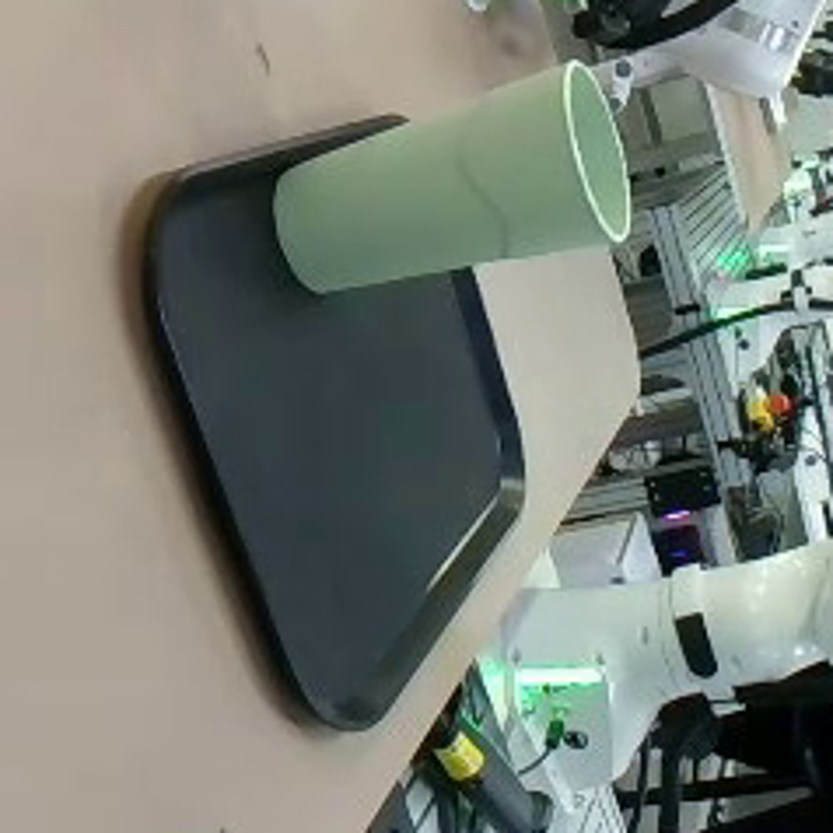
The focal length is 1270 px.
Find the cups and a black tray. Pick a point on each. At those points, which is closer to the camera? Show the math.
Cups: at (453, 187), depth ~ 56.1 cm
Black tray: at (348, 439), depth ~ 63.1 cm
Comparison: 56.1 < 63.1
Closer: cups
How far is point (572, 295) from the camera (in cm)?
104.1
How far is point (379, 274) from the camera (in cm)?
60.2
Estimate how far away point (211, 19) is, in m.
0.575
